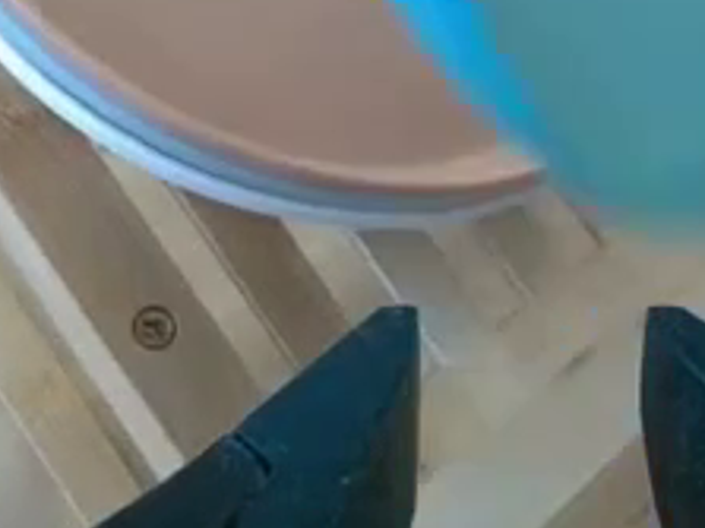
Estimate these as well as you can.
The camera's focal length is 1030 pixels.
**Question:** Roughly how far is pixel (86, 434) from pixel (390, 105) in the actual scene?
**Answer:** ~0.194 m

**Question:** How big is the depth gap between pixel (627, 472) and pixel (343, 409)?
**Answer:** ~0.338 m

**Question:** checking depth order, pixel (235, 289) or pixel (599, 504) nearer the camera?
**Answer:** pixel (235, 289)

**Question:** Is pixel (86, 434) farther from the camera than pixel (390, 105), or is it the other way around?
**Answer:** pixel (86, 434)

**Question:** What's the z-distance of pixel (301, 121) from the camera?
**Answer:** ~0.204 m

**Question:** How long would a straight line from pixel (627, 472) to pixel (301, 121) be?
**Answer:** ~0.272 m

